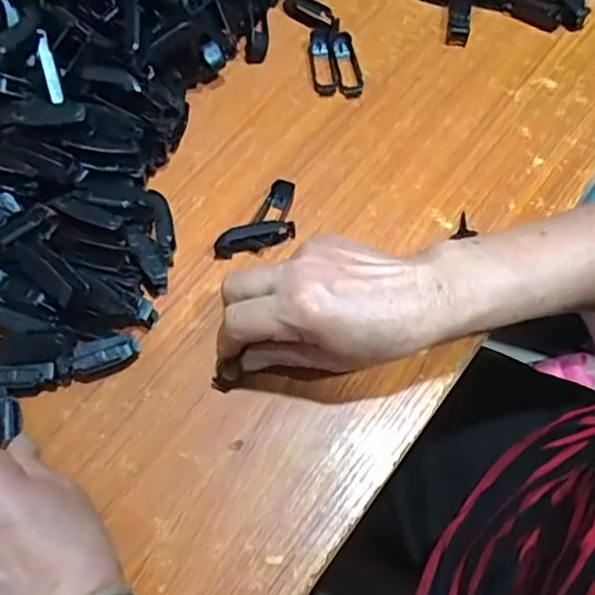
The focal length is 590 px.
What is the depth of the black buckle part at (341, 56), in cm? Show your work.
Opposite edges: (340, 30), (353, 98)
True size ≈ 5.4 cm
Size in the image = sqrt((353 - 340)^2 + (98 - 30)^2) = 69 px
Distance from the camera = focal length * true size / size in the image = 590 * 5.4 / 69 = 46.2 cm
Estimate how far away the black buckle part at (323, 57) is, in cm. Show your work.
Opposite edges: (318, 28), (327, 96)
True size ≈ 5.4 cm
Size in the image = sqrt((327 - 318)^2 + (96 - 28)^2) = 69 px
Distance from the camera = focal length * true size / size in the image = 590 * 5.4 / 69 = 46.2 cm
